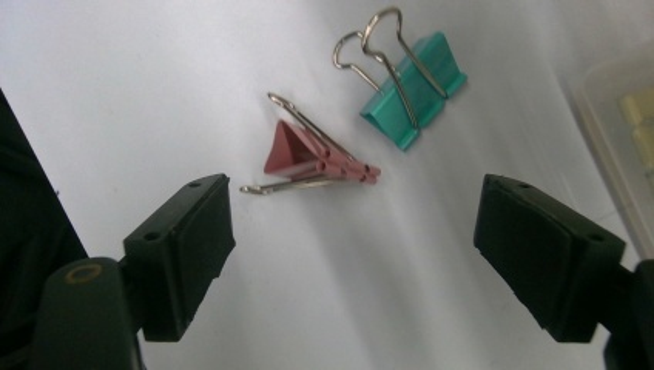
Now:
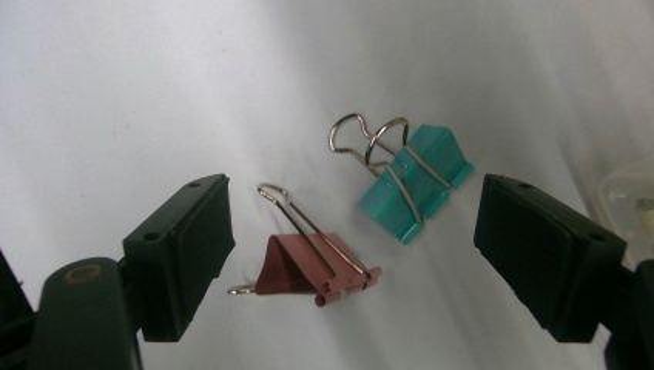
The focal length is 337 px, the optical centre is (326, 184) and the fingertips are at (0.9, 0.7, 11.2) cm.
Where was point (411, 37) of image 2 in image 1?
out of view
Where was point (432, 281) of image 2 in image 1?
[429, 188]
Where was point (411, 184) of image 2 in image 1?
[409, 90]
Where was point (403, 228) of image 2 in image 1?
[401, 136]
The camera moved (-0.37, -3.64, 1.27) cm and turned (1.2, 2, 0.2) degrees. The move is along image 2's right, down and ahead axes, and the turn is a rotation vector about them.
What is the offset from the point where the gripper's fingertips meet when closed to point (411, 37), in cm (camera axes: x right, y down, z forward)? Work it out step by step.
Match in image 1: out of view, so can't triangulate
Depth ≈ 13.8 cm
Right of the camera = (x - centre x) * depth / focal length = (411 - 326) * 13.8 / 337 = 3.5 cm
Down from the camera = (y - centre y) * depth / focal length = (37 - 184) * 13.8 / 337 = -6.0 cm
From the fingertips = (right, down, depth) - fingertips = (3.5, -6.0, 13.8) - (0.9, 0.7, 11.2) = (2.6, -6.7, 2.6) cm
Would closing now pinch that exact spot? no
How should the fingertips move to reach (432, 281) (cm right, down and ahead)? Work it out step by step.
Match in image 1: (429, 188)
Lens distortion: small
Without the rotation = (429, 188) rotated by (-1.2, -2, -0.2) degrees = (416, 195)
Parallax in y = 195 - 281 = -86 px
Pixels from centre = 195 - 184 = 11 px
Depth = (focal length * move down - pixels from centre * move ahead) / parallax = (337 * (-3.64) - 11 * 1.27) / (-86) = (-1226.68 - 13.97) / (-86) = -1240.65 / (-86) = 14.4 cm
Right of the camera = (x - centre x) * depth / focal length = (432 - 326) * 14.4 / 337 = 4.5 cm
Down from the camera = (y - centre y) * depth / focal length = (281 - 184) * 14.4 / 337 = 4.1 cm
From the fingertips = (right, down, depth) - fingertips = (4.5, 4.1, 14.4) - (0.9, 0.7, 11.2) = (3.6, 3.4, 3.2) cm
Would closing now pinch that exact spot? no
